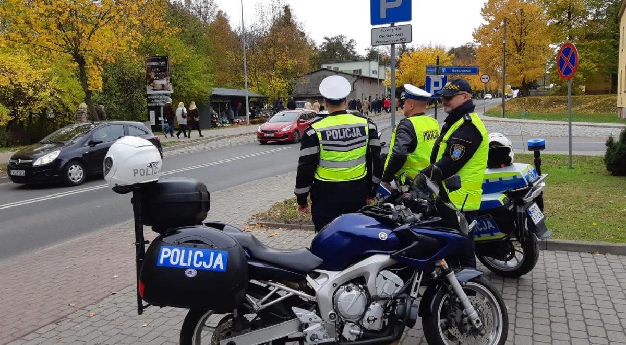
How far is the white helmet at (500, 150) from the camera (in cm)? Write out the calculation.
Opposite edges: (500, 132), (500, 168)
Physical size ≈ 34.9 cm
Size in the image = 168 − 132 = 36 px
Focal length ≈ 500 px
Depth = focal length × physical size ÷ size in the image = 500 × 34.9 ÷ 36 = 484.7 cm
